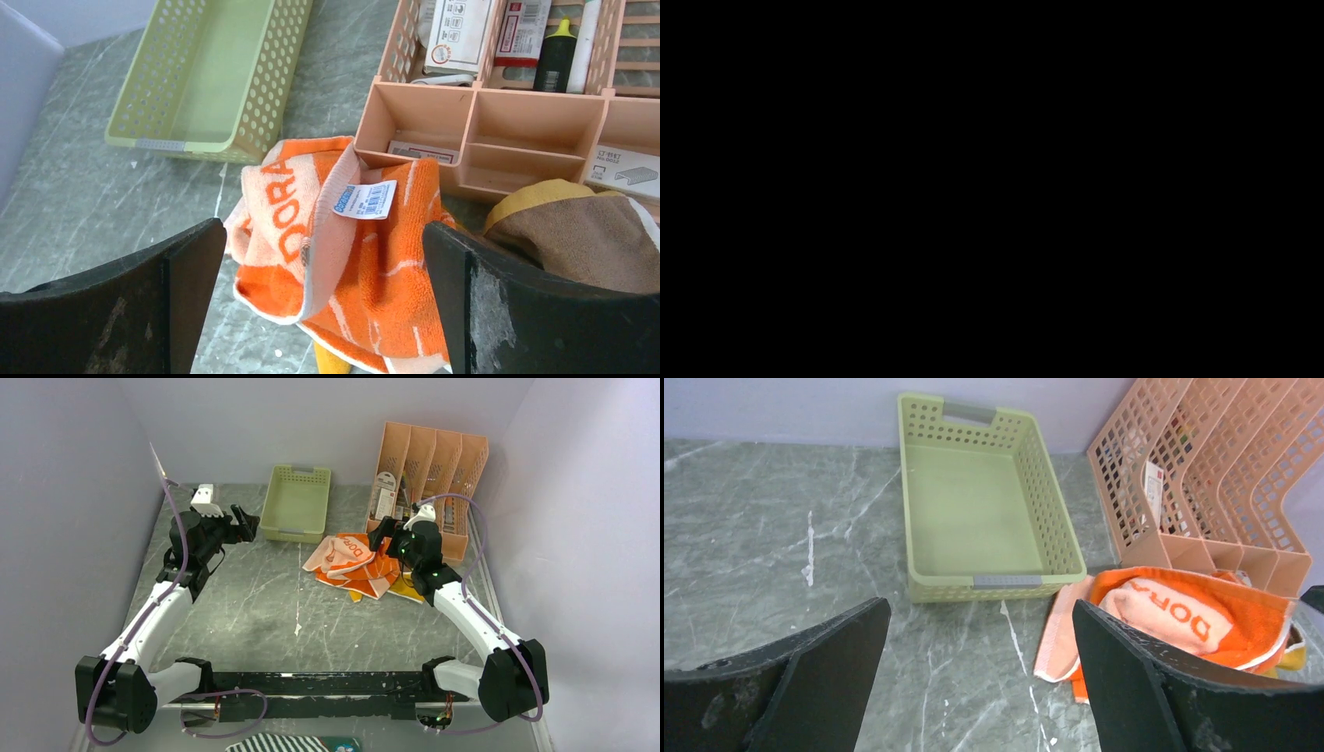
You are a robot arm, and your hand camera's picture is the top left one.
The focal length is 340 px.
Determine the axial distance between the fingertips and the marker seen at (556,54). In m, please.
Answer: 0.205 m
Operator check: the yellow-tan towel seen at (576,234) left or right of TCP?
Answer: right
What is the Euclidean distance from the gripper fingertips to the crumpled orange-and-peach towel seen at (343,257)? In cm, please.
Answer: 7.6 cm
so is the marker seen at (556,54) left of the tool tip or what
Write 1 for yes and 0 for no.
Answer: 0
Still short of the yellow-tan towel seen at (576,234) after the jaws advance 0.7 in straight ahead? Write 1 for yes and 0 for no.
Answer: 1
